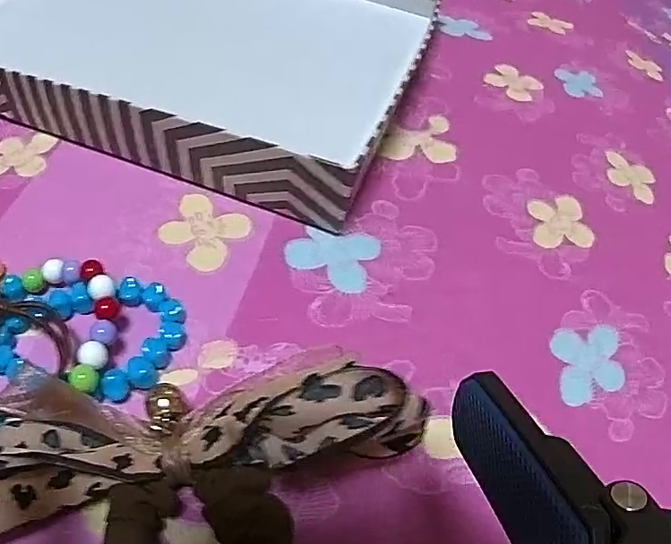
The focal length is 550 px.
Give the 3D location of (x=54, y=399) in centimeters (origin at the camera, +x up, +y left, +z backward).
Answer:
(-3.9, 7.9, -14.2)

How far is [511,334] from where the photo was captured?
20.9 centimetres

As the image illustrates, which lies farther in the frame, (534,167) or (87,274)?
(534,167)

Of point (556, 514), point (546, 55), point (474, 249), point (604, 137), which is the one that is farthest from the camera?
point (546, 55)

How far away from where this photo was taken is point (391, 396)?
12.5 centimetres

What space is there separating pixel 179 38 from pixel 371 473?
272mm

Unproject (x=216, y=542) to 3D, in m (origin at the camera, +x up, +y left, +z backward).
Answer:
(-0.081, 0.031, -0.148)

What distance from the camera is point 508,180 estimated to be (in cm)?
26.6

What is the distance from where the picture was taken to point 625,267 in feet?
0.786

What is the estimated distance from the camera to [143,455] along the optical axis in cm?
14.5

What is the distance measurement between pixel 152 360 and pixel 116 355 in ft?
0.054

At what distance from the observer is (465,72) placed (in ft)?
1.064

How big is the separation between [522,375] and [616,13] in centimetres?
43.0

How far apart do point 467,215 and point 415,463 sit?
118 millimetres

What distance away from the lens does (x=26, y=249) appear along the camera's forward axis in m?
0.201

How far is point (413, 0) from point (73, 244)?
11.17 inches

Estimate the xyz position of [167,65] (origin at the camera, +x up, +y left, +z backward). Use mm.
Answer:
(118, 93, -288)

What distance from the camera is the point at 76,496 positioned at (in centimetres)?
13.6

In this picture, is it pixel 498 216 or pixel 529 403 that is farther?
pixel 498 216

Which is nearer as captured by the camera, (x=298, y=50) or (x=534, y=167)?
(x=534, y=167)

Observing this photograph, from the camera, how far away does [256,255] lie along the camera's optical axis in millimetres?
217

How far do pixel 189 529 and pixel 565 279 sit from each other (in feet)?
0.588

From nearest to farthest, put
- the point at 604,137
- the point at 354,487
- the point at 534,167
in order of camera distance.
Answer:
1. the point at 354,487
2. the point at 534,167
3. the point at 604,137
